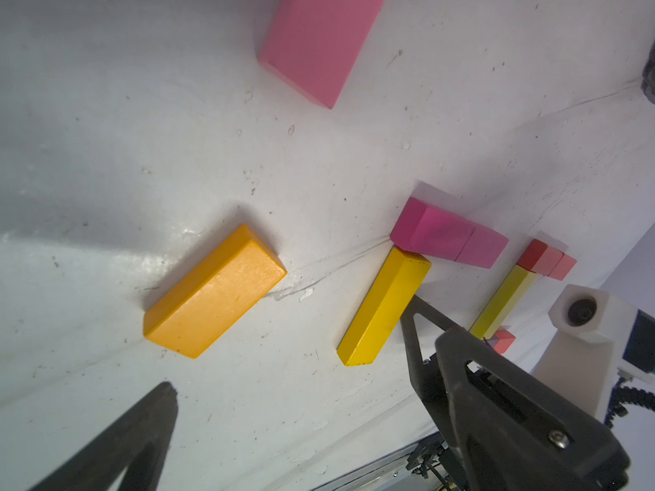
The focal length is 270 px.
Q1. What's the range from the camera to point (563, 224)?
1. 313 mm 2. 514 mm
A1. 1

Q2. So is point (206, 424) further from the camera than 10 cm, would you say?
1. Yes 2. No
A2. 1

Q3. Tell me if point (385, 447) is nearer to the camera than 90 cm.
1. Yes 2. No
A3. 1

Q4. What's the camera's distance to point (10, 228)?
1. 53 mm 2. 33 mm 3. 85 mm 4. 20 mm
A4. 3

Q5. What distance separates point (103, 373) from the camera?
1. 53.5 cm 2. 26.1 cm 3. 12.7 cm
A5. 3

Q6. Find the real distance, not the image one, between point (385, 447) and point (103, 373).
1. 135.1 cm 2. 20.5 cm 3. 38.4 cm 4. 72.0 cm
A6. 3

